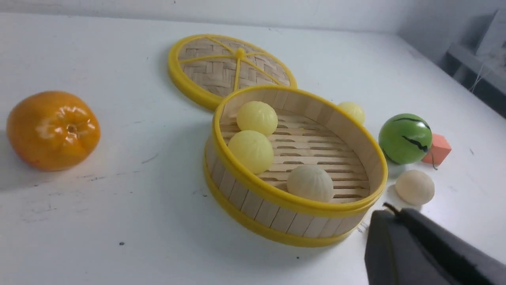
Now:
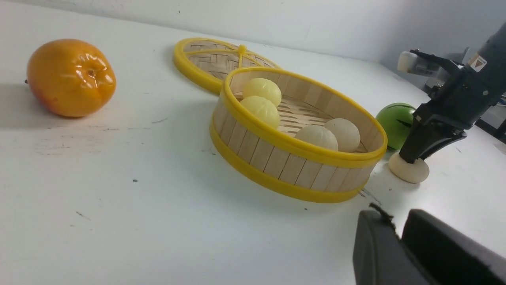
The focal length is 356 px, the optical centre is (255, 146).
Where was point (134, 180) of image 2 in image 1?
[120, 243]
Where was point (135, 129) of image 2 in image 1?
[124, 174]
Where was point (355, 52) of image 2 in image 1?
[369, 27]
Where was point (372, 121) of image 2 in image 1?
[374, 146]
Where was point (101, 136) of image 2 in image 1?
[88, 189]
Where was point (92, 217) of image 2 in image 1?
out of view
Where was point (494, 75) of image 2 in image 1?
moved
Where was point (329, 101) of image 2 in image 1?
[331, 116]
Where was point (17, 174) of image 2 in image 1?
[4, 252]
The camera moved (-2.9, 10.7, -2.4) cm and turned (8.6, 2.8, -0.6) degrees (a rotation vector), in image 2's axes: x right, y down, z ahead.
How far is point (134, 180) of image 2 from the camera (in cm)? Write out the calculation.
Match in image 1: (120, 243)
Lens distortion: small
Without the rotation = (120, 243) rotated by (-8.6, -2.8, 0.6) degrees = (90, 304)
Shift in y = 304 - 180 = 124 px
Pixels from centre = 304 - 146 = 158 px
Depth = (focal length · move down - pixels from centre · move ahead) / shift = (356 · 10.7 - 158 · (-2.4)) / 124 = (3809.2 - (-379.2)) / 124 = 4188.4 / 124 = 33.8 cm
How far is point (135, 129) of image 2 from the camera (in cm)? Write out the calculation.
Match in image 1: (124, 174)
Lens distortion: small
Without the rotation = (124, 174) rotated by (-8.6, -2.8, 0.6) degrees = (100, 228)
Shift in y = 228 - 129 = 99 px
Pixels from centre = 228 - 146 = 82 px
Depth = (focal length · move down - pixels from centre · move ahead) / shift = (356 · 10.7 - 82 · (-2.4)) / 99 = (3809.2 - (-196.8)) / 99 = 4006 / 99 = 40.5 cm
